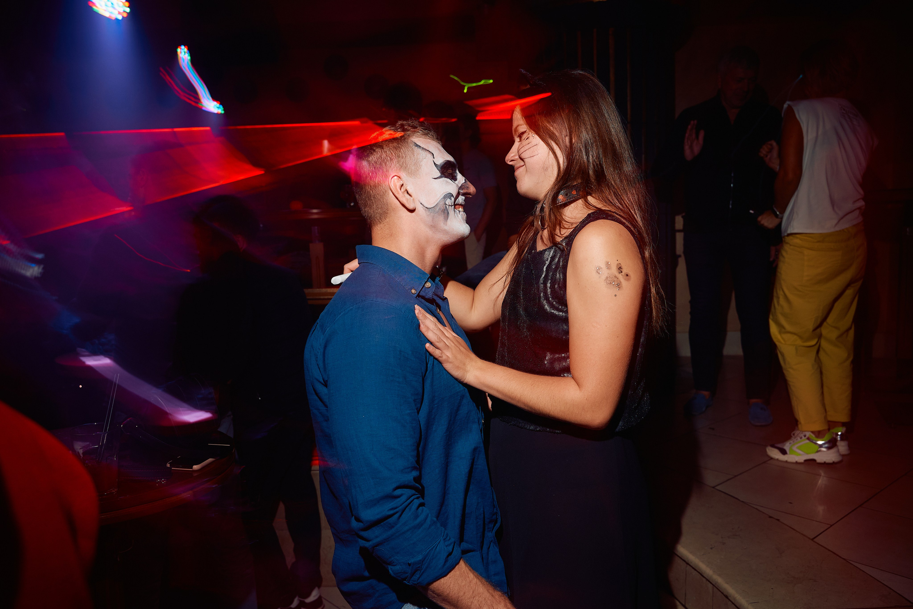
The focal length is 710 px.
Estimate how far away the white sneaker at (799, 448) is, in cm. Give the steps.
Edge pixels: (766, 448), (839, 449)
Physical span across the line of sight ≈ 29.8 cm
Span in pixels = √((839 - 766)² + (449 - 448)²) = 73 px
Distance = focal length · physical span / span in pixels = 710 · 29.8 / 73 = 289.8 cm
